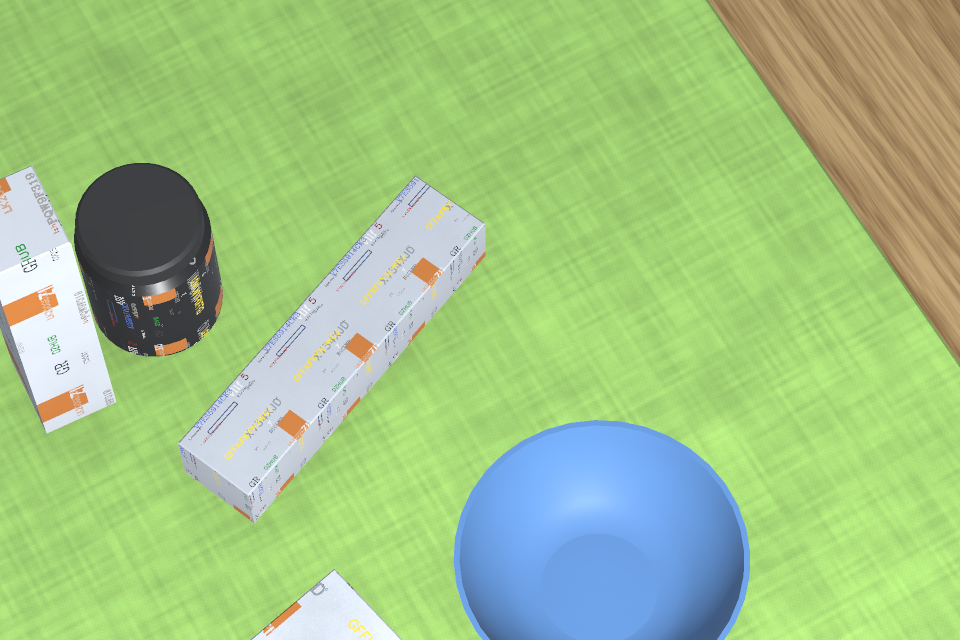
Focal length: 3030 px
(1) What is the true 3D distance from the bowl at x=601, y=540 to the box at x=333, y=349?
a. 1.67 m b. 0.17 m c. 0.37 m d. 0.78 m
Solution: b
(2) Camera distance of the spot at x=565, y=550?
a. 1.56 m b. 0.86 m
Solution: a
(3) Is the bowl at x=601, y=540 nearer than 4 m to the camera or not?
a. No b. Yes
Solution: b
(4) how about the jar at x=148, y=259, is it farther than 0.91 m from the camera
a. Yes b. No
Solution: a
(5) Distance of the spot at x=526, y=410 relative to the jar at x=148, y=259?
a. 0.46 m b. 0.22 m c. 1.99 m d. 0.96 m
Solution: b
(6) I want to know how far the spot at x=565, y=550 is from the spot at x=518, y=131.
a. 0.25 m b. 0.49 m
Solution: a
(7) From this vantage point, how far off is the box at x=333, y=349?
a. 1.57 m b. 0.76 m c. 0.36 m d. 3.27 m
Solution: a
